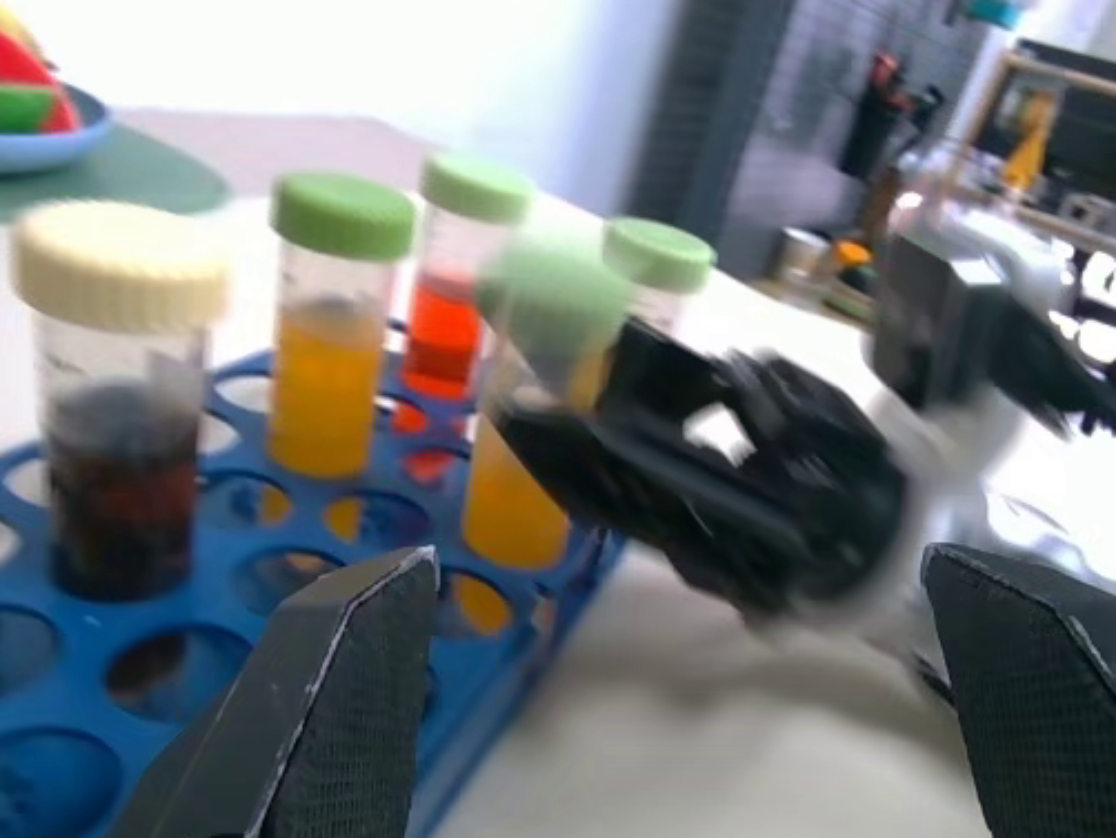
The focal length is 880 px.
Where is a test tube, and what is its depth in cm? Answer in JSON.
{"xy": [121, 283], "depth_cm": 14.3}
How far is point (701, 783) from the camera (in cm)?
24.2
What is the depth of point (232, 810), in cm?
5.8
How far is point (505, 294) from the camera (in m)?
0.20
